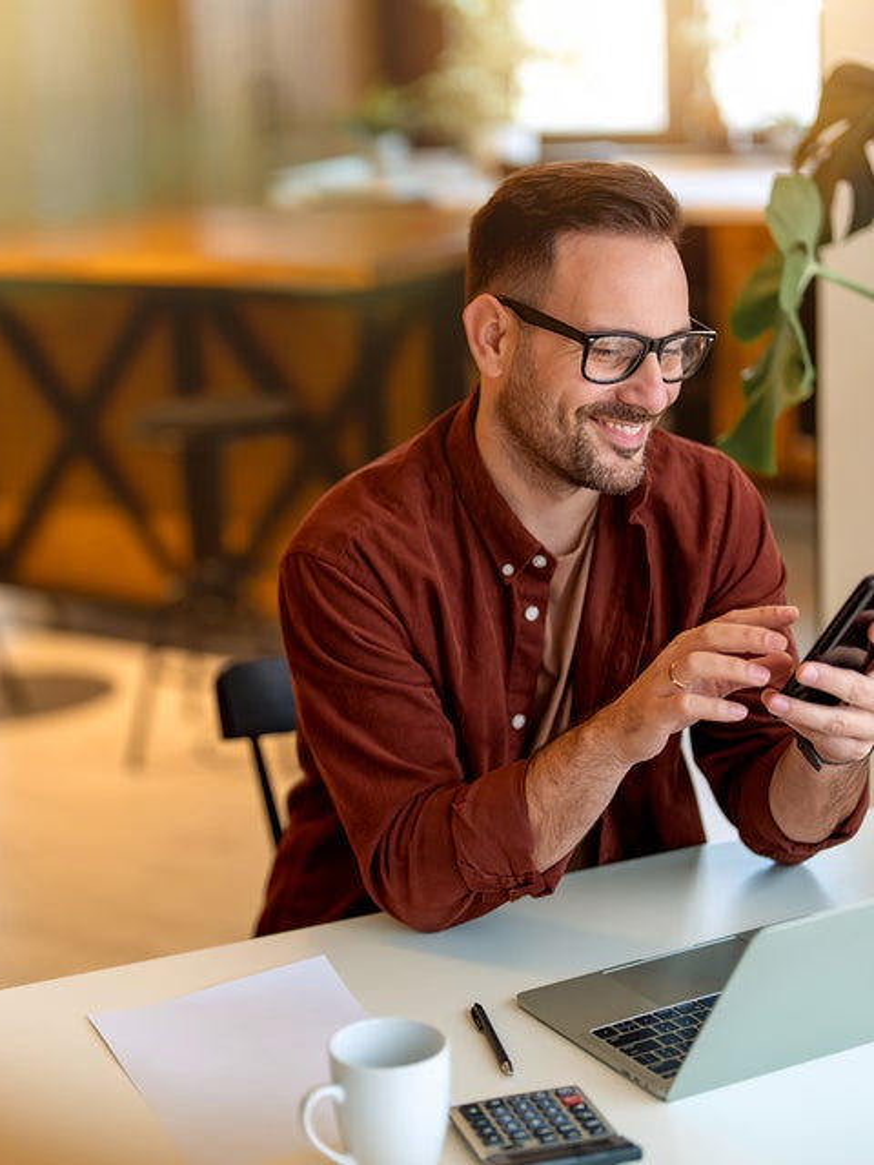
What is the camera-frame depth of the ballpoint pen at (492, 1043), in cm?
234.8
